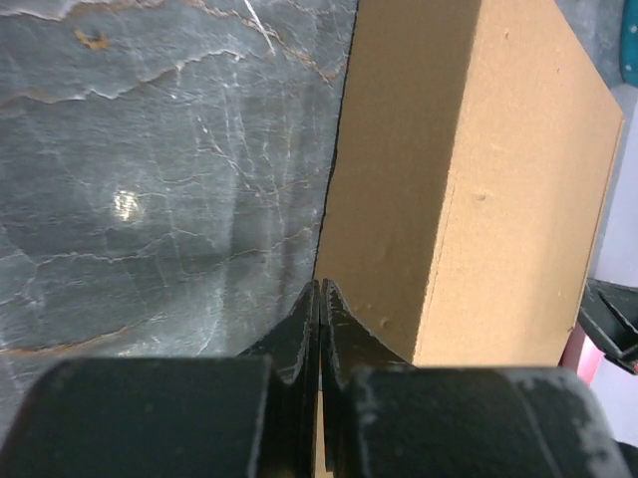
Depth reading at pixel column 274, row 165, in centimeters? 16.0 cm
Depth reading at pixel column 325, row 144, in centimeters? 17.7 cm
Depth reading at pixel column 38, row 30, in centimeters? 10.1 cm
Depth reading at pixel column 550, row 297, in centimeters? 26.8 cm
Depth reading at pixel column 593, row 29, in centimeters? 40.5 cm
